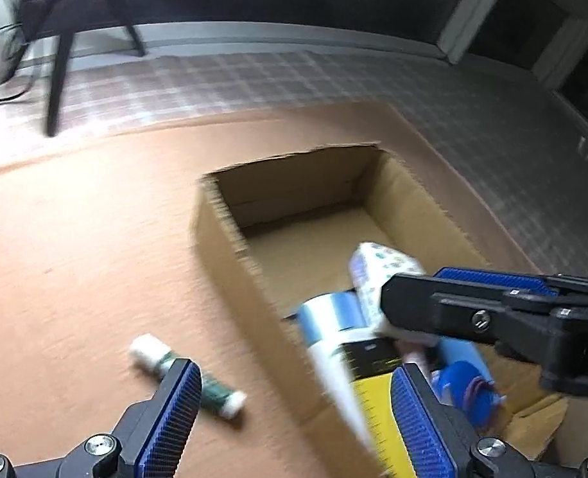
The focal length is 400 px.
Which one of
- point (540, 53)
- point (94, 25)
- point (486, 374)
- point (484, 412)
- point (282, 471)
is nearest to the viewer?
point (282, 471)

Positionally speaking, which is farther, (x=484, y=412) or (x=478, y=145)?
(x=478, y=145)

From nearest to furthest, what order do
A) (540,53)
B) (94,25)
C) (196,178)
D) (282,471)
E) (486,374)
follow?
(282,471) < (486,374) < (196,178) < (94,25) < (540,53)

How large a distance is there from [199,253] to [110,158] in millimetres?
126

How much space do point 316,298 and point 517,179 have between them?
471 mm

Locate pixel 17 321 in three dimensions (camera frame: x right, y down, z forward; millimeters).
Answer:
(-175, 49, 202)

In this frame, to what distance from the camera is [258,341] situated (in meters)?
0.232

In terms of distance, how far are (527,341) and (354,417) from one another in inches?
5.66

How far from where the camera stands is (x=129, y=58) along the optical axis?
425 mm

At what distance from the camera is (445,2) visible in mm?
717

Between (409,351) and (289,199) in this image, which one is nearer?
(409,351)

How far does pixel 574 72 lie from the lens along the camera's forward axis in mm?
1143

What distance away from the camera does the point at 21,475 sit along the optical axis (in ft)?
0.199

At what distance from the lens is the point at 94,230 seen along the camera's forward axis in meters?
0.262

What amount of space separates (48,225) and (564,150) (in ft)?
3.365

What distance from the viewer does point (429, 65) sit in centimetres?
75.7

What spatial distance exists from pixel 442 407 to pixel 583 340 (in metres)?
0.040

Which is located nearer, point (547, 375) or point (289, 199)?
point (547, 375)

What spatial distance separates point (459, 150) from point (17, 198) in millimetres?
544

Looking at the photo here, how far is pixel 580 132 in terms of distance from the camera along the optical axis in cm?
103.1

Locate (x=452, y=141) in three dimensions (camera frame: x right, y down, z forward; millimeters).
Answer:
(234, -147, 542)

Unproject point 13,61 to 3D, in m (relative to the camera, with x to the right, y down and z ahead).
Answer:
(-0.305, -0.199, 0.319)

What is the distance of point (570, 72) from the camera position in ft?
3.793
